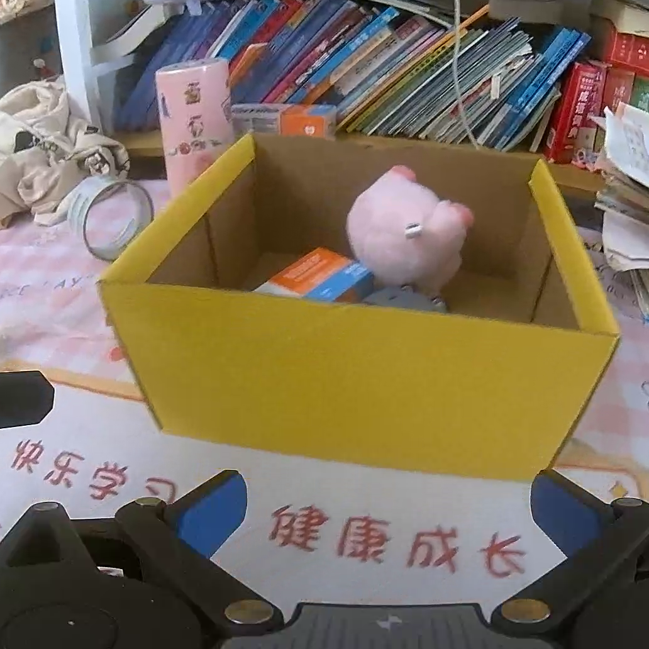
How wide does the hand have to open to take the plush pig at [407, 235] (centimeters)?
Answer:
8.7 cm
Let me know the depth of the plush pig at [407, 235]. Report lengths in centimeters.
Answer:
28.5 cm
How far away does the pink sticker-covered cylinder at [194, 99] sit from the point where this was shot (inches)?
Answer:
15.8 in
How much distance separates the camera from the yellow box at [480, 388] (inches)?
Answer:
8.3 in
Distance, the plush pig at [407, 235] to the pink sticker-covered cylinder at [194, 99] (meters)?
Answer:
0.309 m
